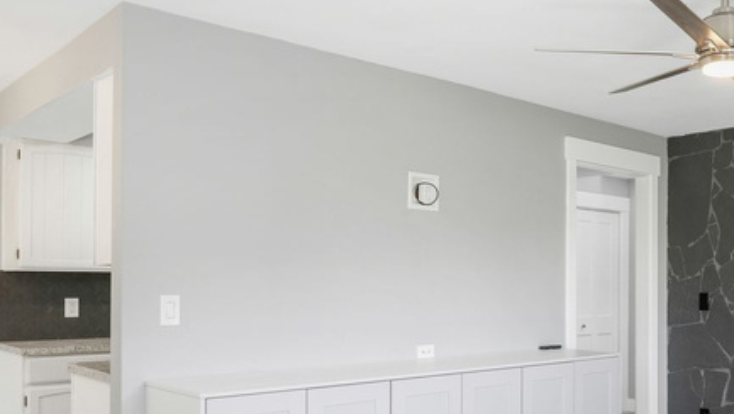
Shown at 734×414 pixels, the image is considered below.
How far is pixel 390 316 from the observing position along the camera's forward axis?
163 inches

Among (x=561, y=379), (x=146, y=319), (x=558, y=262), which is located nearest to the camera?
(x=146, y=319)

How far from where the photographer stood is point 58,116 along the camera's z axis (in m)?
4.88

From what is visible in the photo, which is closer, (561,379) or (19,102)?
(561,379)

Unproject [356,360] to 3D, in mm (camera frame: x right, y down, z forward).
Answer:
(-33, 782, 4022)

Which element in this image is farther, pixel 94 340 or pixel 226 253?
pixel 94 340

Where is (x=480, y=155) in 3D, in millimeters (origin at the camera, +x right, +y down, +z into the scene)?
(679, -301, 4588)

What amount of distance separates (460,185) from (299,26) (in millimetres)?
1296

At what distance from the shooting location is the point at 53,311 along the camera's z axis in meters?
5.89

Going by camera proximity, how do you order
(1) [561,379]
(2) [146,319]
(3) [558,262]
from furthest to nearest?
(3) [558,262] → (1) [561,379] → (2) [146,319]

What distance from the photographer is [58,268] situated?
5.68 m

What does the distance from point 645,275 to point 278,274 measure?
9.71ft

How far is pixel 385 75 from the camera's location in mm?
4232

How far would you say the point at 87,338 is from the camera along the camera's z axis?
19.3 ft

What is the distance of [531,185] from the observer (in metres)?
4.81

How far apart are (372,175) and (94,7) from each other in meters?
1.37

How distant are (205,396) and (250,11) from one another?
62.9 inches

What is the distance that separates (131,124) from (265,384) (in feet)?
3.84

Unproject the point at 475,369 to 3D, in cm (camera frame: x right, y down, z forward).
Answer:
(54, 80, 381)

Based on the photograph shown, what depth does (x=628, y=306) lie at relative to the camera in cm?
744

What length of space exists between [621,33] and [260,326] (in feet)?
6.93

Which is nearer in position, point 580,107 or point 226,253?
point 226,253

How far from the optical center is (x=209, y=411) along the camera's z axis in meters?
3.07
